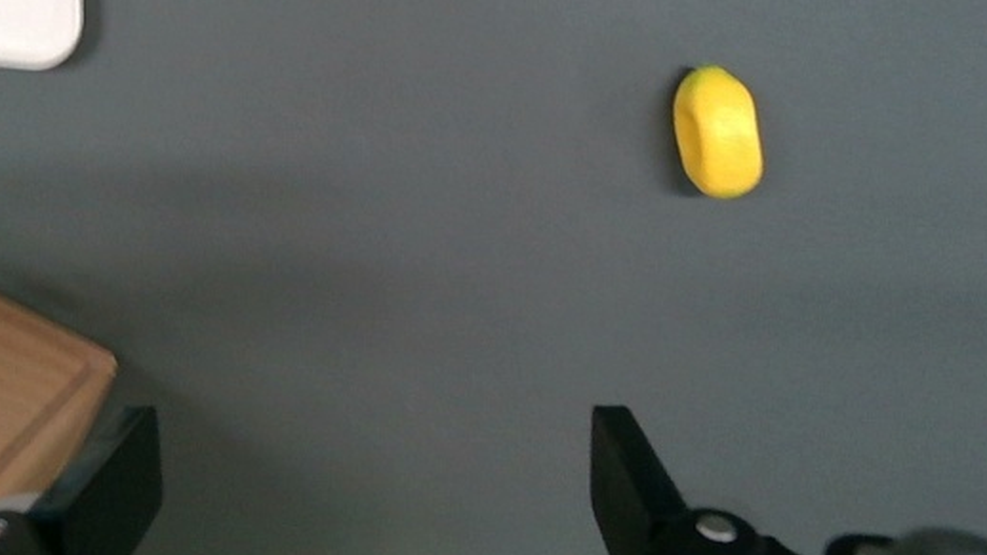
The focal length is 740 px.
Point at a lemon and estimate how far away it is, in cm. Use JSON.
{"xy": [715, 105], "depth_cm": 44.6}
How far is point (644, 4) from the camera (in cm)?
47.4
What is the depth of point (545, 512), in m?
0.58
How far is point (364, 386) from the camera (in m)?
0.56
